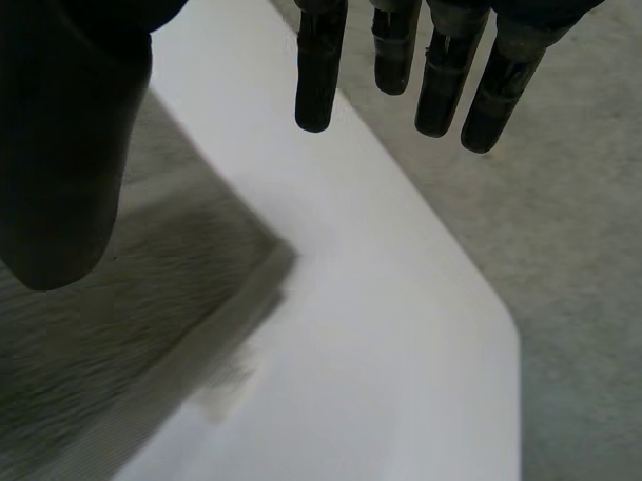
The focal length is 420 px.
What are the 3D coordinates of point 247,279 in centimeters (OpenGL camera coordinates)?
(-5.0, -2.6, -28.0)

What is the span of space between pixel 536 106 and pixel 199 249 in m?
0.462

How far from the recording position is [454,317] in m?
0.487

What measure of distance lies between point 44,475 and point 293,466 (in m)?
0.123

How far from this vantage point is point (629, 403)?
0.619m

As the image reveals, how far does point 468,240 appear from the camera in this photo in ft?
2.028

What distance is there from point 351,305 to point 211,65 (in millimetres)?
260

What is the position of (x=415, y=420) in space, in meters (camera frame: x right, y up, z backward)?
(0.076, -0.144, -0.333)

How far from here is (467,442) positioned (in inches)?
14.73

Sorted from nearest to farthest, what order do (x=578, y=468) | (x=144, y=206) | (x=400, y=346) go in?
(x=144, y=206) < (x=400, y=346) < (x=578, y=468)

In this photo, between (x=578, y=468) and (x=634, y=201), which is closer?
(x=634, y=201)

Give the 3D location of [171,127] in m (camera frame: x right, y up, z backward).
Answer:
(-0.111, 0.083, -0.303)

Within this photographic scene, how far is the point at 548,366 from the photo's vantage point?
2.123 ft

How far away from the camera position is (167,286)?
0.231 m

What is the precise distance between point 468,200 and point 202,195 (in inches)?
16.66

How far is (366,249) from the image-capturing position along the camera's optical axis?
41.9cm

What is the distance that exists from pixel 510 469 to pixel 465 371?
100mm

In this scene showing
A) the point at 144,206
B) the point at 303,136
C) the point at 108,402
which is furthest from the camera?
the point at 303,136

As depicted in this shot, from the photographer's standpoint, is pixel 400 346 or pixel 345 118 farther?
pixel 345 118

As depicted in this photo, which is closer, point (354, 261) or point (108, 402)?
point (108, 402)

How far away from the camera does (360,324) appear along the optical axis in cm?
34.4

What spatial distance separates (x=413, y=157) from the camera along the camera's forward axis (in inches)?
23.67

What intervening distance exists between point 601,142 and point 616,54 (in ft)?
0.324
